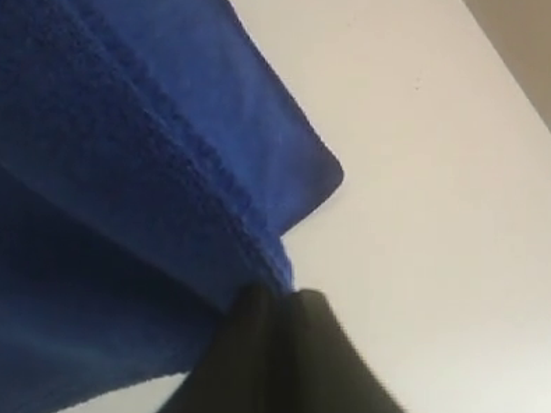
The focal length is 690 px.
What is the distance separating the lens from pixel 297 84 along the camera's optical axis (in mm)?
411

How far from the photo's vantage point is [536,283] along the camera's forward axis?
46.2cm

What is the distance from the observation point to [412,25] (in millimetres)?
475

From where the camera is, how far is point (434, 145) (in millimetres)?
453

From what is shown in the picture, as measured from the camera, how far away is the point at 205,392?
8.4 centimetres

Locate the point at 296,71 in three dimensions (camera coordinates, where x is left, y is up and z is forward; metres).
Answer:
(-0.013, 0.082, 0.413)

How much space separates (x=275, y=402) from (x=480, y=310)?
1.161ft

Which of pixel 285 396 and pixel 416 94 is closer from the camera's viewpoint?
pixel 285 396

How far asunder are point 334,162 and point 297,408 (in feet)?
1.060

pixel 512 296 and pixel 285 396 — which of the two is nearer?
pixel 285 396

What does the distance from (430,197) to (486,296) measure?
71 mm

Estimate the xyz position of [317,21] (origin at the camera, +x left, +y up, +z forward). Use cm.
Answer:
(-2.7, 11.8, 43.3)

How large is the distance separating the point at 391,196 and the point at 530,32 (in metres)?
0.558

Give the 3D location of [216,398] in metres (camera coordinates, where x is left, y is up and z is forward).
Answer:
(0.007, -0.022, 0.083)

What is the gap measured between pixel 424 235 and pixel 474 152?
81 mm

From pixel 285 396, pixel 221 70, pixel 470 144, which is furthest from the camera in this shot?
pixel 470 144

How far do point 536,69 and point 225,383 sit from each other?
903 millimetres

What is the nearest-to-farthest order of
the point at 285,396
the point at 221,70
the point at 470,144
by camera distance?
the point at 285,396 → the point at 221,70 → the point at 470,144

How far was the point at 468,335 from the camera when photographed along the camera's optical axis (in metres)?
0.422

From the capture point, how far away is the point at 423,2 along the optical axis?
48.7cm

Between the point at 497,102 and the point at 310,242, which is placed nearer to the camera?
the point at 310,242

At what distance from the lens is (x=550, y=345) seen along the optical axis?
1.487 feet

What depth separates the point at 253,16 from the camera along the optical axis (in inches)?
16.07
